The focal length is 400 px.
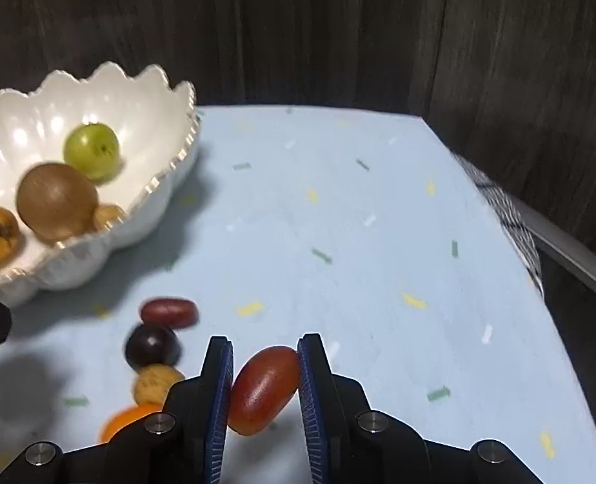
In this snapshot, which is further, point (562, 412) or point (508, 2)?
point (508, 2)

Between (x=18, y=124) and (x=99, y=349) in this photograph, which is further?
(x=18, y=124)

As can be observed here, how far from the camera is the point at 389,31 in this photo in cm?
41.1

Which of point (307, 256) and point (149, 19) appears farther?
point (149, 19)

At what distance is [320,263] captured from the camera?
0.253m

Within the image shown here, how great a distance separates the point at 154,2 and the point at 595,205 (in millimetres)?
629

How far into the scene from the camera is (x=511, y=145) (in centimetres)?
36.5

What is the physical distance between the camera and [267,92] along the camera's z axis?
0.655 m

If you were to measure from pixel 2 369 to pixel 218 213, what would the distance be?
0.611 ft

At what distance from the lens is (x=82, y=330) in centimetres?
20.8

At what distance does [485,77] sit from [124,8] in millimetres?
490

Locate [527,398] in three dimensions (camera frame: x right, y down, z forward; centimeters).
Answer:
(12.8, 8.5, 18.1)

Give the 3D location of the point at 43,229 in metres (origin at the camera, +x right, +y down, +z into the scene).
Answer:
(-0.169, -0.008, 0.227)

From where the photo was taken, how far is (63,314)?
215 millimetres

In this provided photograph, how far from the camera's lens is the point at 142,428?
2.73 inches

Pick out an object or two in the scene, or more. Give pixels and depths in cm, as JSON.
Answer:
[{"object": "oblong red grape-like fruit", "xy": [262, 388], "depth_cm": 11.2}, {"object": "dark purple round fruit", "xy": [153, 346], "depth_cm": 18.5}, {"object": "small tan speckled fruit", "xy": [157, 382], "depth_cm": 16.8}, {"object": "pale blue confetti-print tablecloth", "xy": [386, 250], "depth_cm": 26.3}]

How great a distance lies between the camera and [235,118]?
1.278 feet

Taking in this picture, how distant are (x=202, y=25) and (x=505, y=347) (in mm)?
621
